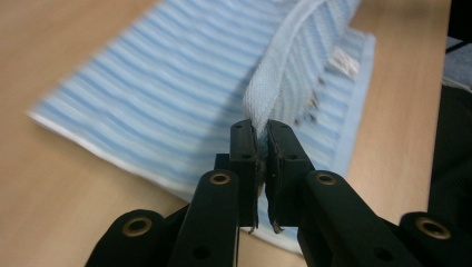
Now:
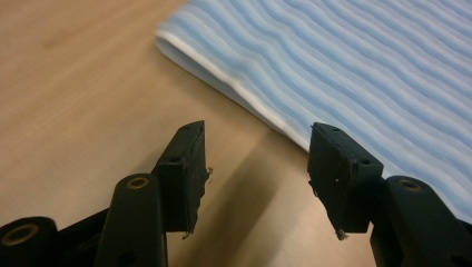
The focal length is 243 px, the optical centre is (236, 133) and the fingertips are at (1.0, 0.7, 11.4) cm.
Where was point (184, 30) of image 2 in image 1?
[49, 111]
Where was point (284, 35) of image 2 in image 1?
[131, 96]
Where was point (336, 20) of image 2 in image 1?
[178, 77]
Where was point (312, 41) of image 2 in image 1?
[155, 97]
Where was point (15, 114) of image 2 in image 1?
out of view
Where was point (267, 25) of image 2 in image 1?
[118, 91]
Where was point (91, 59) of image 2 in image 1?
out of view
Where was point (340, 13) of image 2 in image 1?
[181, 71]
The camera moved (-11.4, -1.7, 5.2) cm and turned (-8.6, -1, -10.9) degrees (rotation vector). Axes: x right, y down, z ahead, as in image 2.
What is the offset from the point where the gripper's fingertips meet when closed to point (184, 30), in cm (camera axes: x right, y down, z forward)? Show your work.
Same point in image 1: (49, 111)
Lens distortion: small
Without the rotation = (49, 111) rotated by (8.6, 1, 10.9) degrees = (60, 38)
Disparity in x = 60 - 184 = -124 px
Pixels from centre = 60 - 236 = -176 px
Depth = (focal length × move right - pixels from centre × move ahead) / disparity = (243 × (-11.4) - (-176) × 5.2) / (-124) = (-2770.2 - (-915.2)) / (-124) = -1855 / (-124) = 15.0 cm
Right of the camera = (x - centre x) × depth / focal length = (184 - 236) × 15.0 / 243 = -3.2 cm
Down from the camera = (y - centre y) × depth / focal length = (30 - 133) × 15.0 / 243 = -6.4 cm
From the fingertips = (right, down, depth) - fingertips = (-3.2, -6.4, 15.0) - (1.0, 0.7, 11.4) = (-4.2, -7.1, 3.6) cm
If I closed now, would that point be between the fingertips? no
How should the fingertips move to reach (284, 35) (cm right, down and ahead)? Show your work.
Same point in image 1: (131, 96)
Lens distortion: small
Without the rotation = (131, 96) rotated by (8.6, 1, 10.9) degrees = (144, 38)
Disparity in x = 144 - 284 = -140 px
Pixels from centre = 144 - 236 = -92 px
Depth = (focal length × move right - pixels from centre × move ahead) / disparity = (243 × (-11.4) - (-92) × 5.2) / (-140) = (-2770.2 - (-478.4)) / (-140) = -2291.8 / (-140) = 16.4 cm
Right of the camera = (x - centre x) × depth / focal length = (284 - 236) × 16.4 / 243 = 3.2 cm
Down from the camera = (y - centre y) × depth / focal length = (35 - 133) × 16.4 / 243 = -6.6 cm
From the fingertips = (right, down, depth) - fingertips = (3.2, -6.6, 16.4) - (1.0, 0.7, 11.4) = (2.2, -7.3, 5.0) cm
If I closed now, would that point be between the fingertips? no
